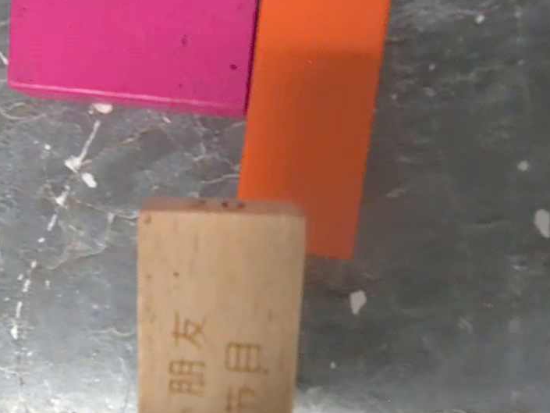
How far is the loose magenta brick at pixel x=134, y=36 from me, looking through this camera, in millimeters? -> 129 millimeters
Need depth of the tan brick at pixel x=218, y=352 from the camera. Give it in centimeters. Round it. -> 8 centimeters
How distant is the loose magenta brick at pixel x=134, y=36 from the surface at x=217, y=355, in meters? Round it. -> 0.08 meters
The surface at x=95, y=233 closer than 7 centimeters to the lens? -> no
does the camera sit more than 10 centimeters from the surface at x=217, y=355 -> no
